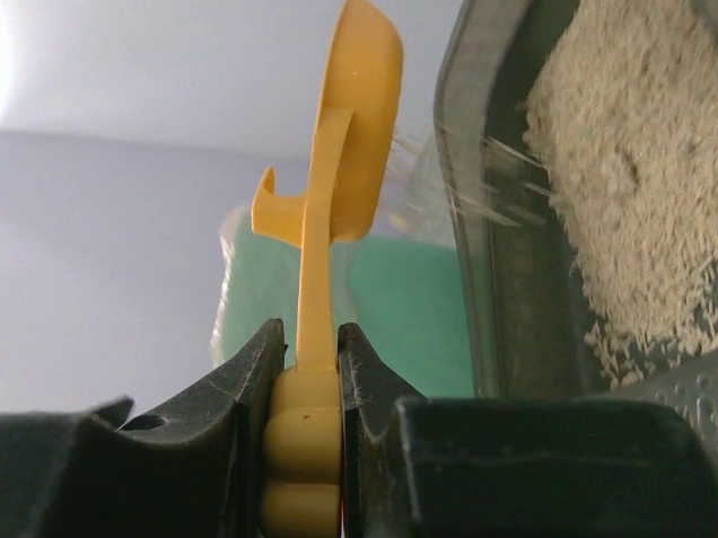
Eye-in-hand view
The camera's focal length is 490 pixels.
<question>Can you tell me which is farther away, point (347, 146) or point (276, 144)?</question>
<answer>Farther: point (276, 144)</answer>
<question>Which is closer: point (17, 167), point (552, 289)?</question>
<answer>Point (552, 289) is in front.</answer>
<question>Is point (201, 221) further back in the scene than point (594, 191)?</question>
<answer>Yes.</answer>
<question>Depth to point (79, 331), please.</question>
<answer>34.9 inches, roughly.</answer>
